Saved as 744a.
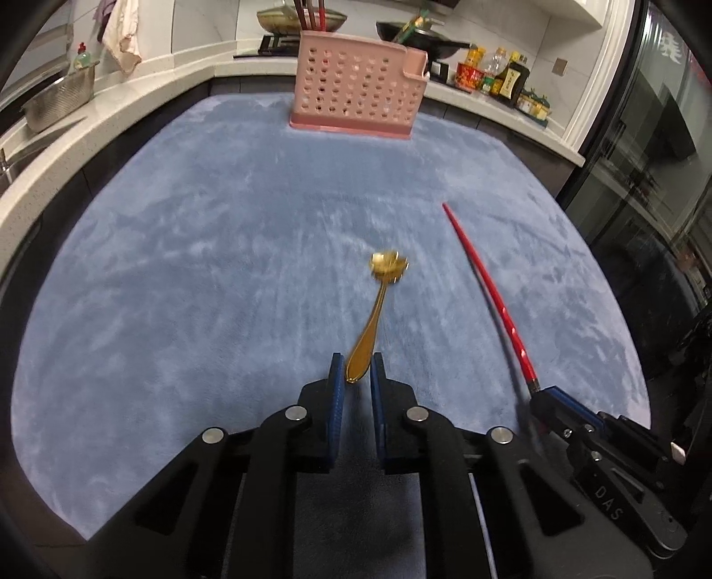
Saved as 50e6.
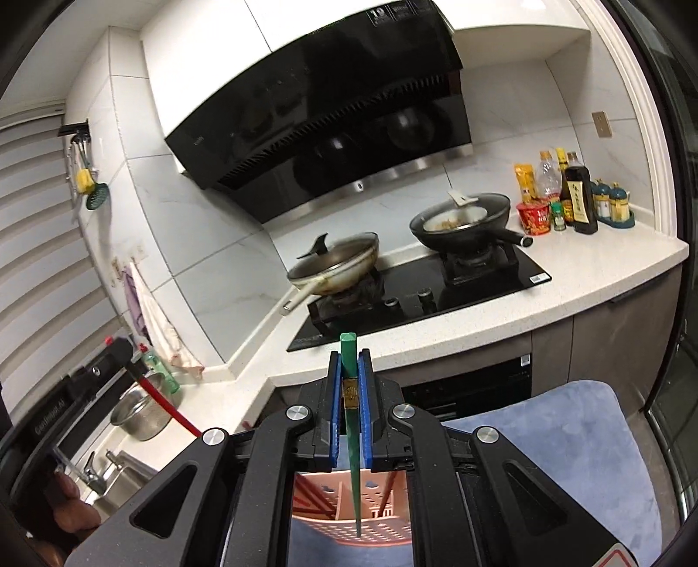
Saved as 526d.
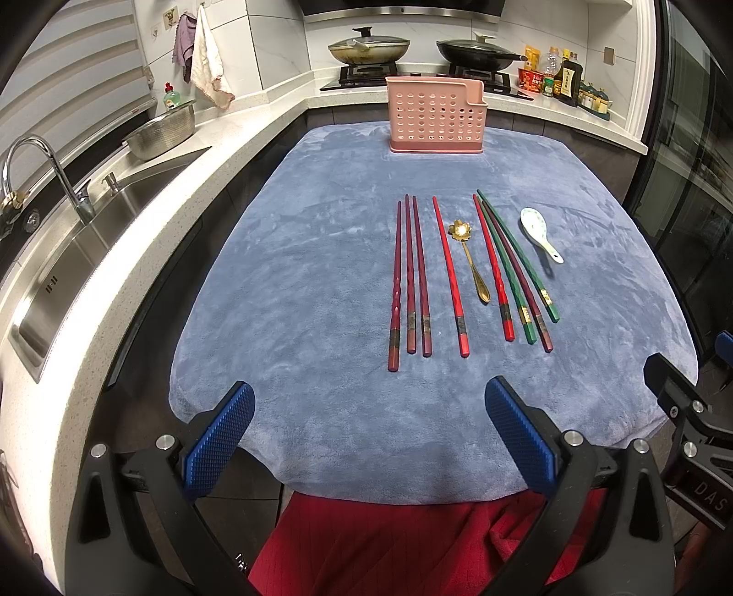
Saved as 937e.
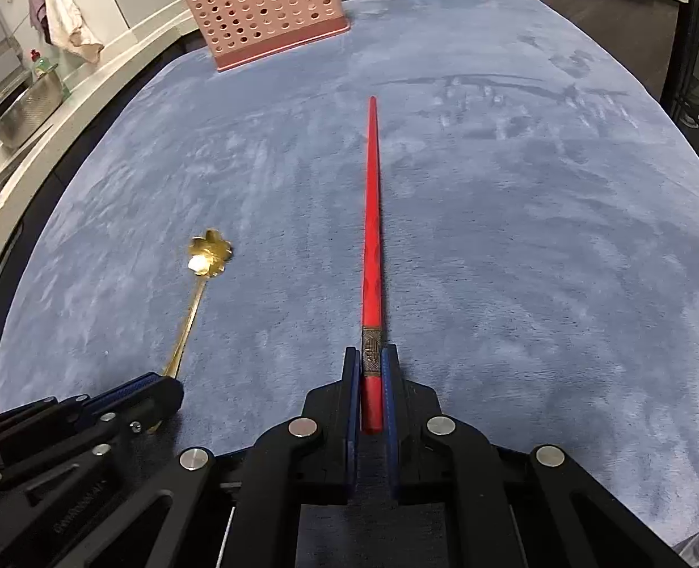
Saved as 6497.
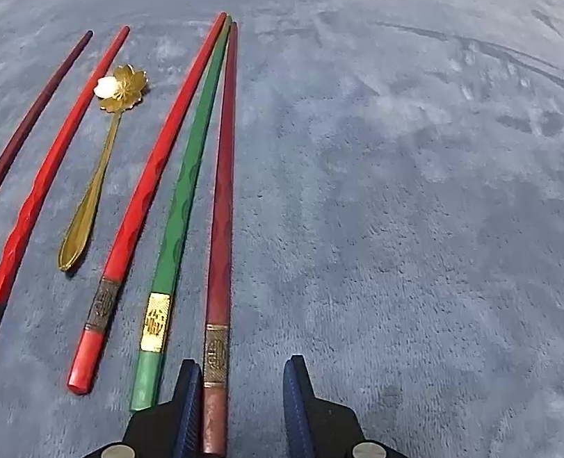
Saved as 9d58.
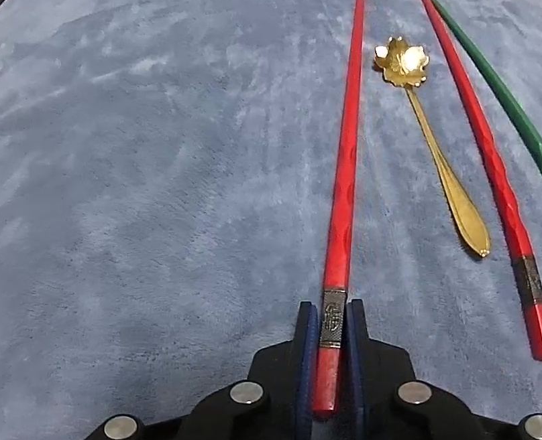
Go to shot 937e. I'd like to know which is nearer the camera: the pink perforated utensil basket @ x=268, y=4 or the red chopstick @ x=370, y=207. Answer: It looks like the red chopstick is nearer.
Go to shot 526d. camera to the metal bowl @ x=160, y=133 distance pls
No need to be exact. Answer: Roughly 546 mm.
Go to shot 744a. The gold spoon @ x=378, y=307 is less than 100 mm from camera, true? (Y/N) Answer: N
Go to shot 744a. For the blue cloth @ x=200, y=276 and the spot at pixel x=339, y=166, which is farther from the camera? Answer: That's the spot at pixel x=339, y=166.
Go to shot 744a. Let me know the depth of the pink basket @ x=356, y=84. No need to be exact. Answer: It's about 290 mm away.
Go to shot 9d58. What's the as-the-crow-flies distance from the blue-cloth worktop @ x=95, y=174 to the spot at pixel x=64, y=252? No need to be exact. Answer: About 37 mm, straight-line.
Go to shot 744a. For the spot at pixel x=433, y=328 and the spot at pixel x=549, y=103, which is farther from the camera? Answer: The spot at pixel x=549, y=103 is further.
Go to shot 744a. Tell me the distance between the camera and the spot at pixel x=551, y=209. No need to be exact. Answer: The depth is 366 mm.
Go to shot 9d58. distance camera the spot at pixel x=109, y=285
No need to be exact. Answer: It's 141 mm away.
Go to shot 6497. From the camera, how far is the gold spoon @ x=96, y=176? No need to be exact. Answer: 174 mm from the camera.
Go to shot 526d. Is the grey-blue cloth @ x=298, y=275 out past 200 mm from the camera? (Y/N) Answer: Y
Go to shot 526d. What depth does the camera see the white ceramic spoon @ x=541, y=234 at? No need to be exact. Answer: I'd say 311 mm.
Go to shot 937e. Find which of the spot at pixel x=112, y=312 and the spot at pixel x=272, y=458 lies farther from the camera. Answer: The spot at pixel x=112, y=312 is more distant.
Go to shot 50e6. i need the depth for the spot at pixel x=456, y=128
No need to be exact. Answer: Its depth is about 735 mm.
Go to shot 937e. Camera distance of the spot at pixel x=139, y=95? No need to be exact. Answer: Around 465 mm.
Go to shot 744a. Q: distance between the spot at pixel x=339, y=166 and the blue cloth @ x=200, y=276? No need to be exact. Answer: That's roughly 192 mm.
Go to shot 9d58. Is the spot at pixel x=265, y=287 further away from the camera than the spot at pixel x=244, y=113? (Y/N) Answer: N
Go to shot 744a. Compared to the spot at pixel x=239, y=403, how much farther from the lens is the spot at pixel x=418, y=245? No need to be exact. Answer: Approximately 99 mm.
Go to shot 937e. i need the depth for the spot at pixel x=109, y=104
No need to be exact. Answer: 491 mm.
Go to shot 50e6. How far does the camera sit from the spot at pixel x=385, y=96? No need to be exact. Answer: About 631 mm.
